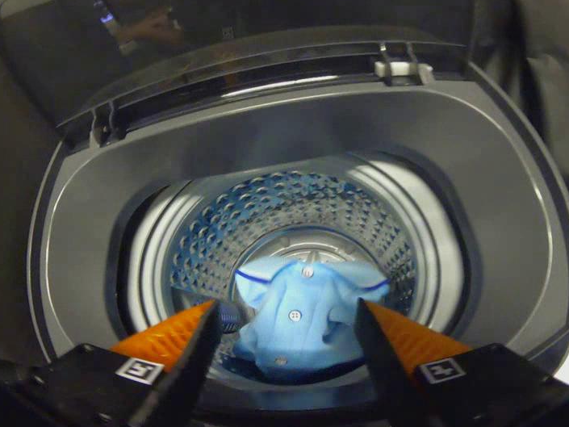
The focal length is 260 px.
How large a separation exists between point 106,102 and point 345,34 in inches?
7.03

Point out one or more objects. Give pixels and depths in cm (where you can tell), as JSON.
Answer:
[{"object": "open washing machine", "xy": [497, 225], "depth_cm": 13.0}, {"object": "drum", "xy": [287, 213]}, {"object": "light blue shirt", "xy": [299, 322]}]

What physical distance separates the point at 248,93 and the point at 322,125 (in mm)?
56

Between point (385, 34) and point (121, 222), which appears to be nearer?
point (385, 34)

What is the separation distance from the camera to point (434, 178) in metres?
0.184

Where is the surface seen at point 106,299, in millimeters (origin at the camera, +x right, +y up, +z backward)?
(-146, -83, -170)

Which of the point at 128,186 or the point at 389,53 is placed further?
the point at 128,186

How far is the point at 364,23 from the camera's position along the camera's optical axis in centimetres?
11.6

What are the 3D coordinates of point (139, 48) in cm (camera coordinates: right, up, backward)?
(-9.6, 12.0, -11.8)

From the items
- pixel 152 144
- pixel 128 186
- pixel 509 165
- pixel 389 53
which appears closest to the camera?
pixel 509 165

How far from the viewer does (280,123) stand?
0.161 m

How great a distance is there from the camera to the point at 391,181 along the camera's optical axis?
0.200 m

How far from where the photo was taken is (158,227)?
8.74 inches

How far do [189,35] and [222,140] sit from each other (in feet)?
0.288

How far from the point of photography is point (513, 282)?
0.107 meters

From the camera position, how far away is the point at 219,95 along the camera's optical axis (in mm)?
163

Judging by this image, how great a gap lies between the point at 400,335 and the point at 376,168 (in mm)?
149

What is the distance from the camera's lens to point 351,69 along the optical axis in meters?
0.148
